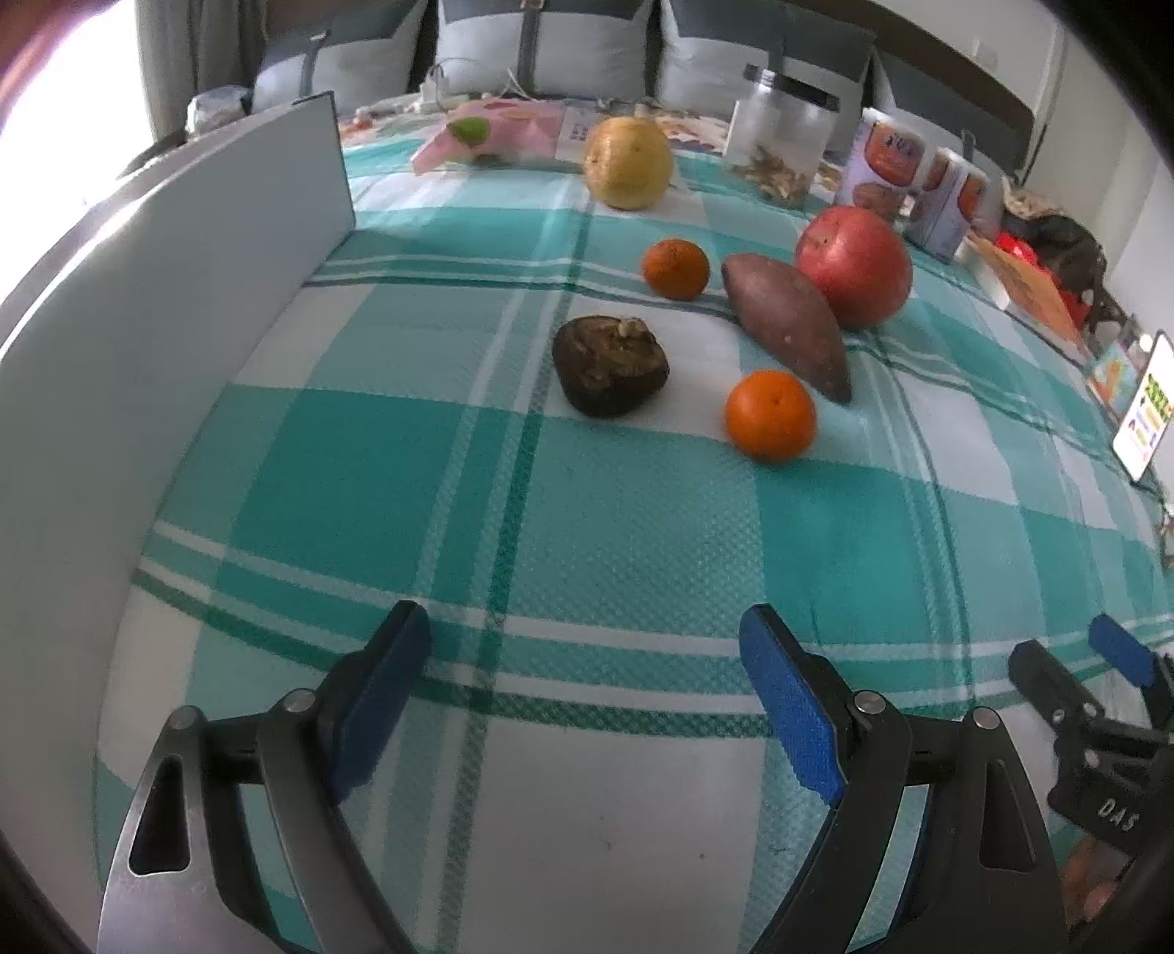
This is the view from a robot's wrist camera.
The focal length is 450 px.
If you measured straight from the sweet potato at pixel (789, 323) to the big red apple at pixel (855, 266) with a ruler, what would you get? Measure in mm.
Around 58 mm.
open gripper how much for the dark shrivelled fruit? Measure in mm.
Probably around 37 mm.
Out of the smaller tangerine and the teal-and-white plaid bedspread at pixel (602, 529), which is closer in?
The closer one is the teal-and-white plaid bedspread.
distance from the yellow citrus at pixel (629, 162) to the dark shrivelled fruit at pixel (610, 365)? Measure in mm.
Approximately 171 mm.
